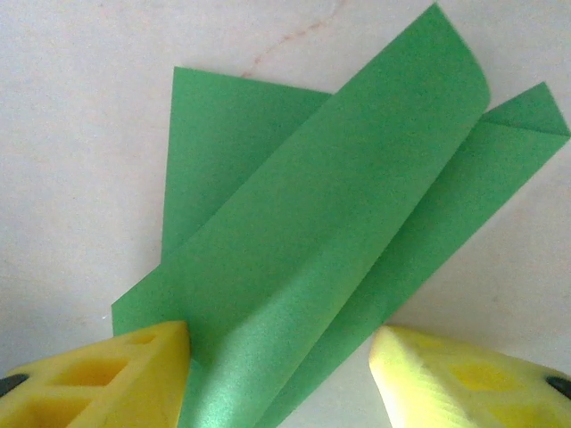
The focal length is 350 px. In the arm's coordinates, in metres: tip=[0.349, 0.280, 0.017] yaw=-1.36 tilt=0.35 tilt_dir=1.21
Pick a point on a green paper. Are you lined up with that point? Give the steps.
Green paper: pixel (277, 262)
Going straight down, the gripper lands at: (288, 339)
Gap right in the picture: about -0.001 m
Gap up in the picture: about 0.024 m
Picture right, in the arm's axes = (cos(yaw), sin(yaw)) = (cos(-1.36), sin(-1.36)) = (0.209, -0.978)
Picture up, in the arm's axes = (-sin(yaw), cos(yaw)) = (0.978, 0.209)
Move = gap right * picture right + gap up * picture up = -0.001 * (0.209, -0.978) + 0.024 * (0.978, 0.209) = (0.023, 0.006) m
New position = tip + move = (0.349, 0.280) + (0.023, 0.006) = (0.372, 0.286) m
Distance to move = sqrt(0.023^2 + 0.006^2) = 0.024 m
Lined up (within 0.02 m)? 0.024 >= 0.02, so no
